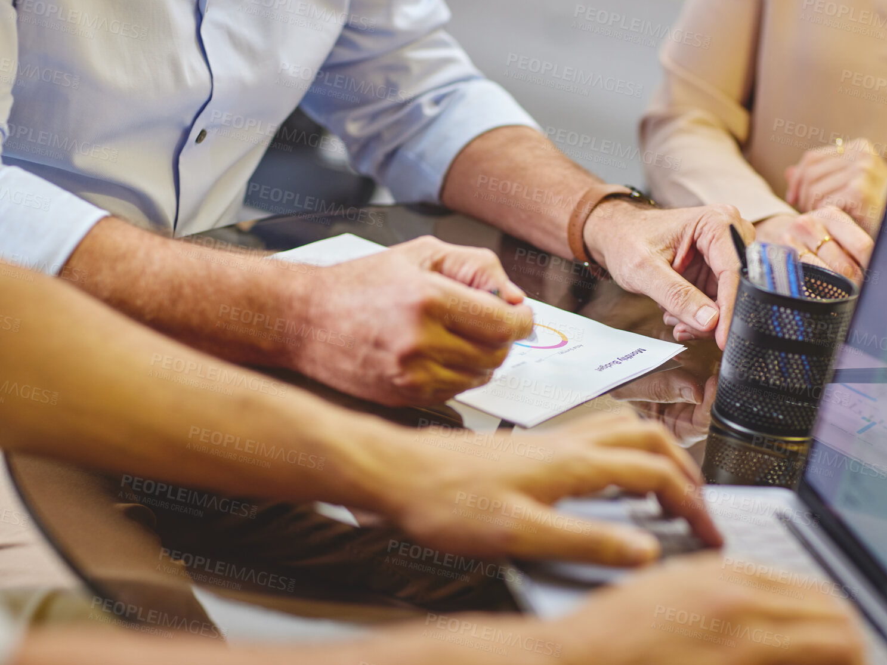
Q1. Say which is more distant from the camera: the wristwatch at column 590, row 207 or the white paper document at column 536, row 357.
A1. The wristwatch.

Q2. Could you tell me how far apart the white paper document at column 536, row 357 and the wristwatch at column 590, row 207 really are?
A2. 0.222 m.

